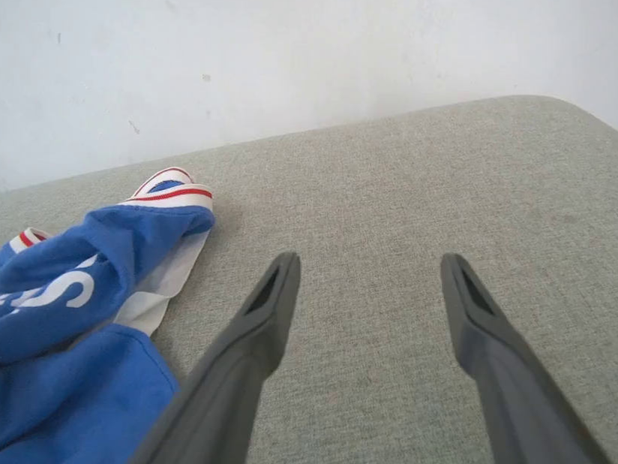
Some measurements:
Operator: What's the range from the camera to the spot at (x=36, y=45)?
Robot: Estimated at 480 millimeters.
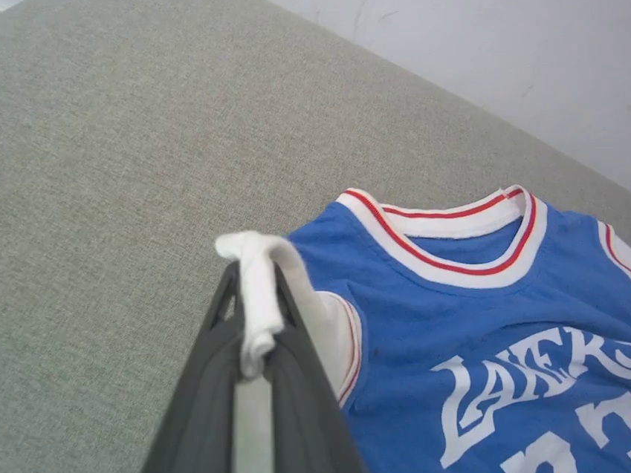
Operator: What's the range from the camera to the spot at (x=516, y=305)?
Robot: Estimated at 250 millimeters.
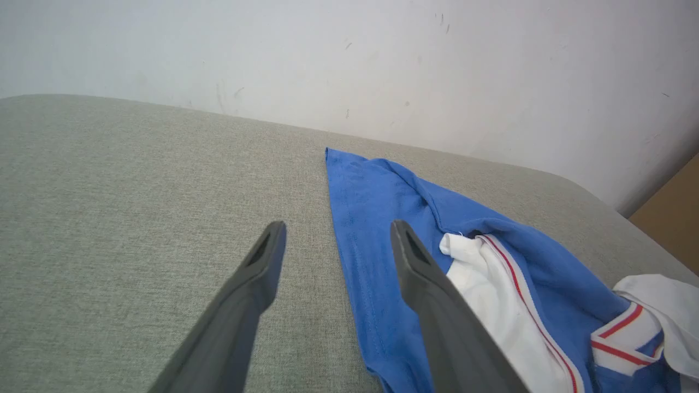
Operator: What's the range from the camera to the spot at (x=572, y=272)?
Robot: Estimated at 219 millimeters.
